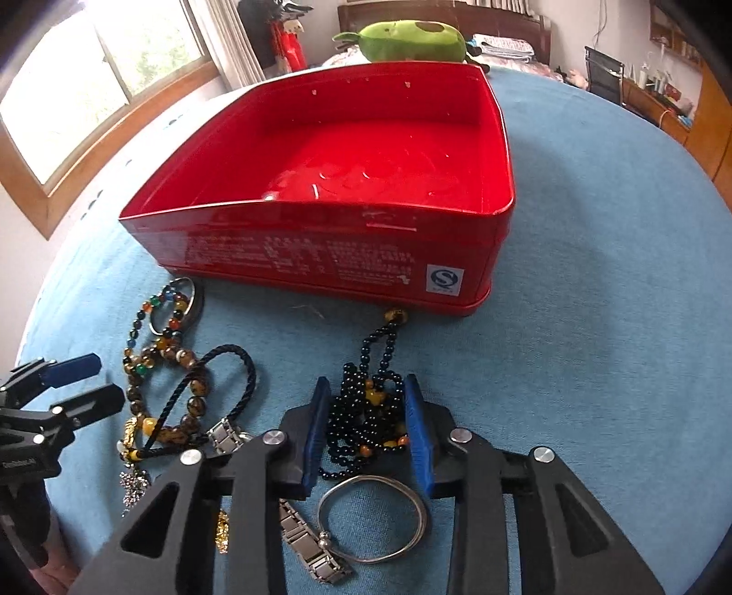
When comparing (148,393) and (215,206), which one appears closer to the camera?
(215,206)

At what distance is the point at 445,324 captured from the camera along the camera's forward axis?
0.448 feet

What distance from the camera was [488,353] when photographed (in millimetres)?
126

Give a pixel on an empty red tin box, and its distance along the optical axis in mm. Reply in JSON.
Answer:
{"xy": [347, 192], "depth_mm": 195}

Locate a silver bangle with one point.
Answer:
[373,517]

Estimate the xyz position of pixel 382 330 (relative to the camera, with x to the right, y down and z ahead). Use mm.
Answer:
(8, 9, 138)

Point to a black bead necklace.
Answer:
(366, 412)

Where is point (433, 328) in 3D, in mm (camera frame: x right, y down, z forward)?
(34, 8, 136)

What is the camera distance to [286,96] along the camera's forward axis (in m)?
0.240

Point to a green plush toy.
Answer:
(406, 41)

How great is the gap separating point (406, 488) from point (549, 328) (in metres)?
0.106

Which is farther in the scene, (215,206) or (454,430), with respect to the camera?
(215,206)

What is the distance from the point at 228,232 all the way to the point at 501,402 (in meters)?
0.152

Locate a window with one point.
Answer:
(77, 77)

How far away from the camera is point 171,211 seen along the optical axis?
0.115 meters

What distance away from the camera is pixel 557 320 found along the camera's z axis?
0.126m

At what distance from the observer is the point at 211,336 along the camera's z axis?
156 mm

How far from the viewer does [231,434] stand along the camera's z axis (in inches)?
4.60

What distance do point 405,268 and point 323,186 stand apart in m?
0.133

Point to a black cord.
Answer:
[214,389]

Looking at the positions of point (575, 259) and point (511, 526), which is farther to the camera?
point (575, 259)

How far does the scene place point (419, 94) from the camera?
0.213 metres

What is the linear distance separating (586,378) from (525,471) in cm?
8.2
